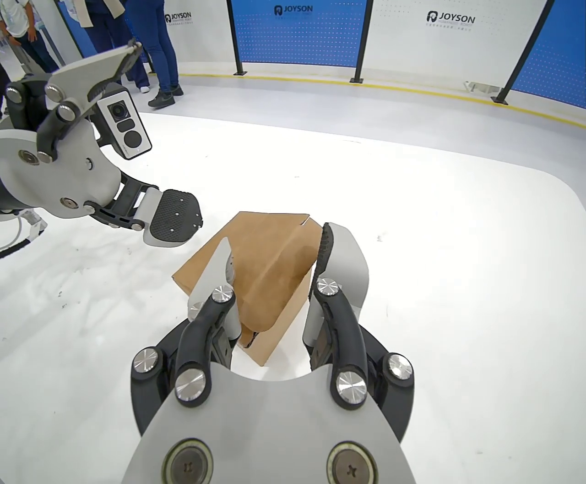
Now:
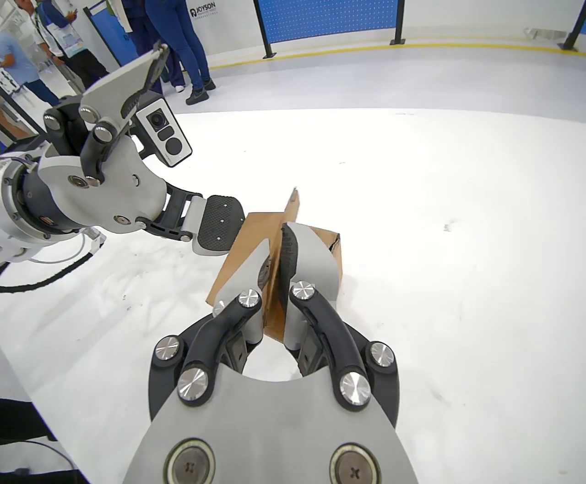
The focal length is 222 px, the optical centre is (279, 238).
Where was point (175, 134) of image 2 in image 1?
[135, 128]
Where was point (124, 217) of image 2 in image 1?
[72, 200]
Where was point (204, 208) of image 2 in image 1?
[159, 200]
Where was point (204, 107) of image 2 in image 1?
[169, 110]
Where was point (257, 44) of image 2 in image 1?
[229, 60]
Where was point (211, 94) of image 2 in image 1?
[177, 100]
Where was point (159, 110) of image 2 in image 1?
[122, 102]
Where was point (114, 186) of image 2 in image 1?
[66, 166]
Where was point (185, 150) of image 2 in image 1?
[144, 145]
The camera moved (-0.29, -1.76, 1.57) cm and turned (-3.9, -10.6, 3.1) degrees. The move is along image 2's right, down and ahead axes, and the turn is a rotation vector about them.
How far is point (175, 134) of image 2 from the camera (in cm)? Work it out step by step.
Match in image 1: (135, 128)
Lens distortion: small
Without the rotation = (135, 128) rotated by (3.9, 10.6, -3.1) degrees = (178, 127)
Disparity in y = 127 - 134 = -7 px, too small to triangulate
Estimated depth ≈ 22.4 cm
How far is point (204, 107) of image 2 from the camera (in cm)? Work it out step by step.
Match in image 1: (169, 110)
Lens distortion: small
Without the rotation = (169, 110) rotated by (3.9, 10.6, -3.1) degrees = (206, 104)
Disparity in y = 104 - 107 = -3 px, too small to triangulate
Estimated depth ≈ 227.3 cm
